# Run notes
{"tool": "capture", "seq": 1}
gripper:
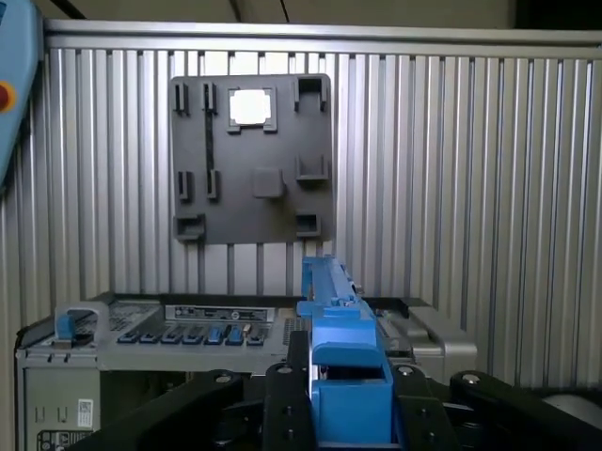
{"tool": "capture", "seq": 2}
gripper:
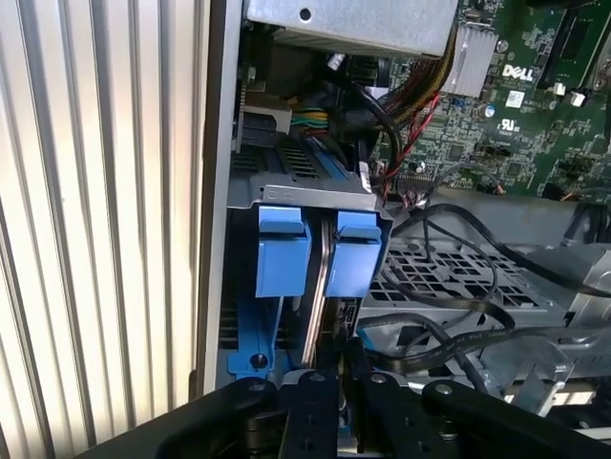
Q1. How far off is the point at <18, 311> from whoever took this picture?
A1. 29.9 cm.

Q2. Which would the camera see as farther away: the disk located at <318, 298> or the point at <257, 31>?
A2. The disk located at <318, 298>.

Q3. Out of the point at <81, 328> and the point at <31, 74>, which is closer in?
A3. The point at <31, 74>.

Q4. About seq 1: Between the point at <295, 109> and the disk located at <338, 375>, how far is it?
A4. 41.5 cm.

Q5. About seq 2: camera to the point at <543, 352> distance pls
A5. 22.6 cm.

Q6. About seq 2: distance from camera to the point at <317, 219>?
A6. 15.5 cm.

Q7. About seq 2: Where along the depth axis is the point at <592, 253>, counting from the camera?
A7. 26.9 cm.

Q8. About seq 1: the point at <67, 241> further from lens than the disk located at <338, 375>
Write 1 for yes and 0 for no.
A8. 1

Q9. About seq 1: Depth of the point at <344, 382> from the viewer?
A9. 10.5 cm.

